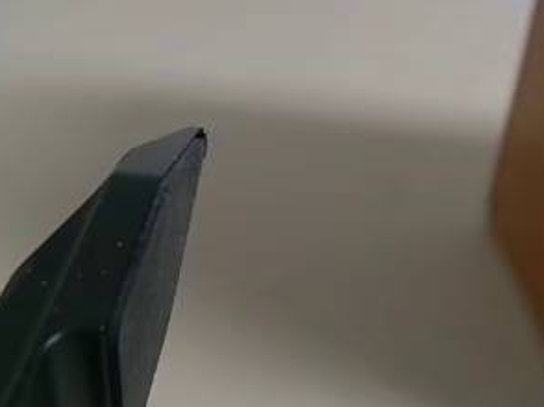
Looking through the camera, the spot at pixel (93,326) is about 71 millimetres away.
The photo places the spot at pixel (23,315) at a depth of 73 millimetres.
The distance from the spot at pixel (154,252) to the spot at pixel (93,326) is 15 millimetres.
